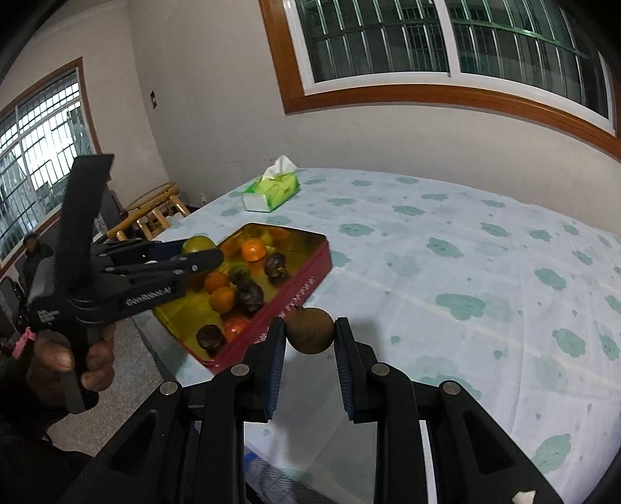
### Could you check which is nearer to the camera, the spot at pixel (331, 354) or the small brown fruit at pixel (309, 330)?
the small brown fruit at pixel (309, 330)

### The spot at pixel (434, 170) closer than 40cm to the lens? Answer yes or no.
no

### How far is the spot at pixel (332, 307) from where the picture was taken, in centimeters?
about 29.8cm

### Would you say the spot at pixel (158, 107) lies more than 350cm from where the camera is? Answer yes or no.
no

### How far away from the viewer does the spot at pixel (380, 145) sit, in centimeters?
about 80.7cm

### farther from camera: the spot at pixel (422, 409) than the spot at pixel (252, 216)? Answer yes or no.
no

